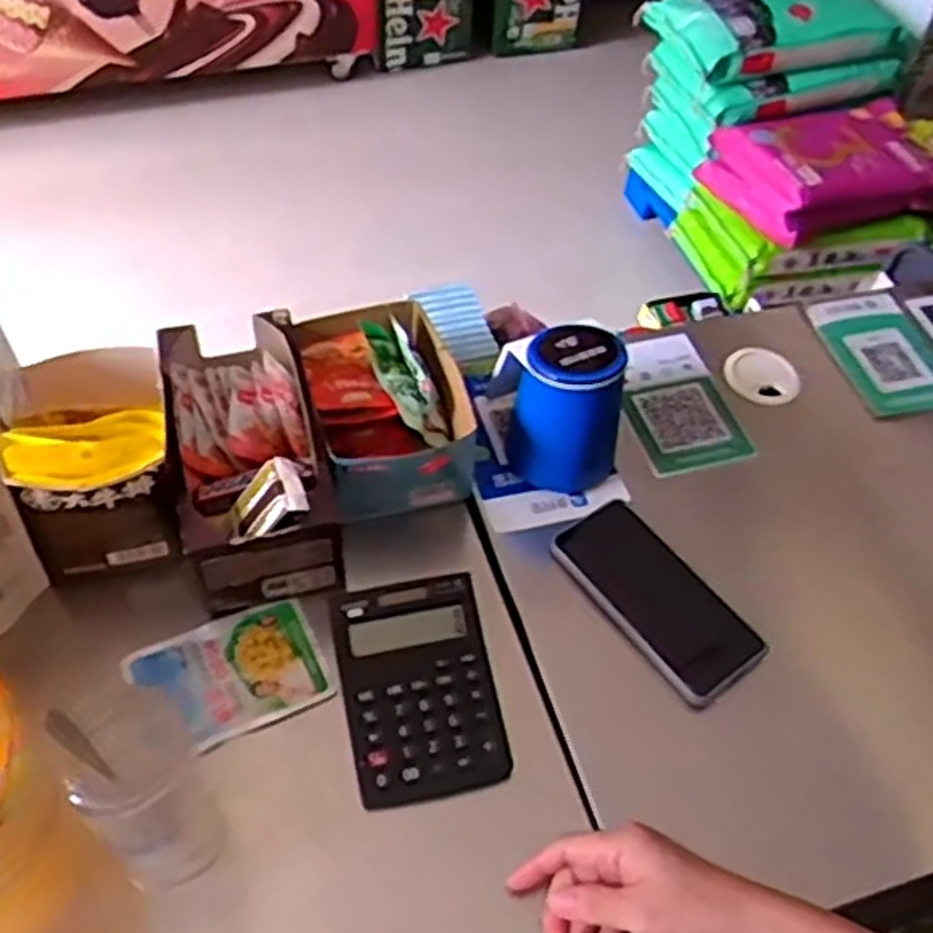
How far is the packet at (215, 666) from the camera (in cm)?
63.0
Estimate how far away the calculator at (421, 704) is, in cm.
61.8
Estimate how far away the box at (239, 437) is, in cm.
68.8
